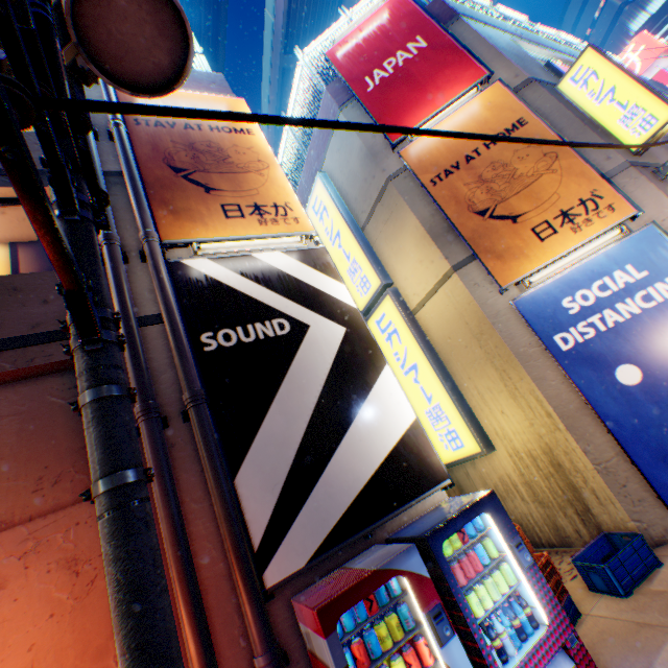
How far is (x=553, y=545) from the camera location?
6648 millimetres

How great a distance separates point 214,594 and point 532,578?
325 centimetres

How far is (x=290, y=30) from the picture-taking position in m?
18.5

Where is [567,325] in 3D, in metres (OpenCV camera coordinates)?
(4.28, -0.16, 6.13)

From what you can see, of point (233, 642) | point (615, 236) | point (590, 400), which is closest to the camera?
point (233, 642)

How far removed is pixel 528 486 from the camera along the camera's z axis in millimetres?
6859

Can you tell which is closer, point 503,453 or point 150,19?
point 150,19

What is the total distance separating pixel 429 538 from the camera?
3.34 metres

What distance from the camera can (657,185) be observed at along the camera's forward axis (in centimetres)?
643

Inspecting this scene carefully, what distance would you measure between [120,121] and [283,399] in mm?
5680

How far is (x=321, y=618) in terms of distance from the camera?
2.73m

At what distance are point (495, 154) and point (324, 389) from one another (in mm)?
6587

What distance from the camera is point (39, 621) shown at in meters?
2.82

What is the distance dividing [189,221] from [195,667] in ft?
17.6

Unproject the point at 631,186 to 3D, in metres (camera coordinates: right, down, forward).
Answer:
(5.73, -2.84, 6.43)

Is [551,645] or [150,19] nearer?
[150,19]

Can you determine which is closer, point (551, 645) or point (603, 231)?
point (551, 645)

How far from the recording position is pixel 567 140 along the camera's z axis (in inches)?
278

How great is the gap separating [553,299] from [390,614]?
19.2 feet

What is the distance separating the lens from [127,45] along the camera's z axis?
2445 millimetres

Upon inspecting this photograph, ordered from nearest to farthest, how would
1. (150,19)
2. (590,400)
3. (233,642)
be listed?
1. (150,19)
2. (233,642)
3. (590,400)

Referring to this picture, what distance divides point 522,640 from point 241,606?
2.80 m

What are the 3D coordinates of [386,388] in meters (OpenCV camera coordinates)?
(0.78, 0.81, 4.95)
